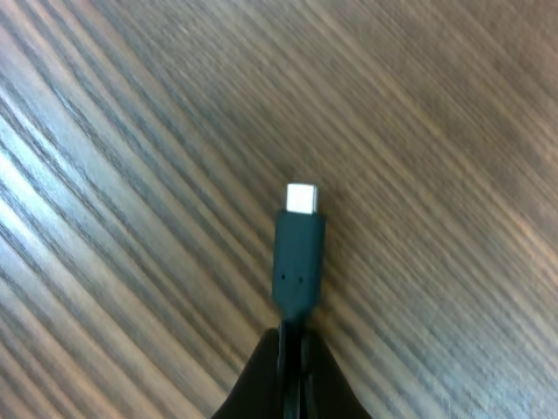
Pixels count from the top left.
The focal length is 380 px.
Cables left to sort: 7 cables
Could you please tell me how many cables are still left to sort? There are 7 cables left to sort.
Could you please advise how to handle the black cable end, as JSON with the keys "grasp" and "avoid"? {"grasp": "hold the black plug housing gently", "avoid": "pressing on or bending the metal tip"}
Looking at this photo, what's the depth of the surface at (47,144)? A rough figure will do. 10 centimeters
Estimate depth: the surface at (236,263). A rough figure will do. 10 centimeters
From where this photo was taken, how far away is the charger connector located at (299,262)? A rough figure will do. 9 centimeters
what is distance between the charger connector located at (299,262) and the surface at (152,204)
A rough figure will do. 4 centimeters
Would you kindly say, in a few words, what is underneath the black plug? A brown wood-grain surface
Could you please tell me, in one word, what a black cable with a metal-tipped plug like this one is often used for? Charging
